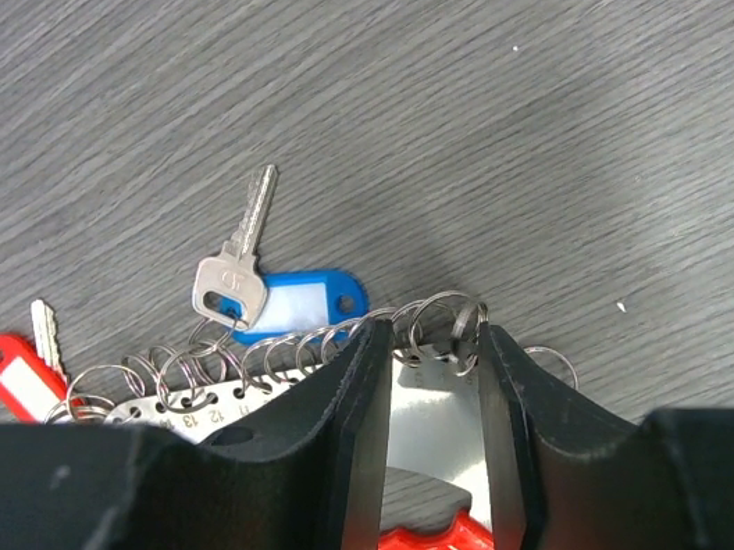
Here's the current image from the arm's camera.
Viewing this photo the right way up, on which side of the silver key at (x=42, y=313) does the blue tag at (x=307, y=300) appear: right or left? right
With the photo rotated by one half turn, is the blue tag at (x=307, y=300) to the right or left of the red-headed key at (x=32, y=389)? left
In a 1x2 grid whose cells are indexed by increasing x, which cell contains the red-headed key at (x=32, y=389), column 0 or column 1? column 0
